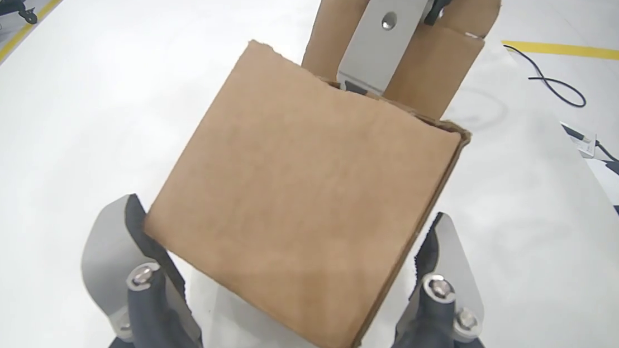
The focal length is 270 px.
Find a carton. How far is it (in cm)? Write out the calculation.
Location: (313, 180)
Edges: (194, 133), (411, 249)
Size in pixels = sqrt((411 - 194)^2 + (249 - 133)^2) = 246 px
Actual size: about 8.9 cm
Depth = focal length * actual size / size in pixels = 270 * 8.9 / 246 = 9.8 cm
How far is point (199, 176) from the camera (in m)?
0.099
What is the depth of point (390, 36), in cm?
10.1
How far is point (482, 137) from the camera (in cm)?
22.6
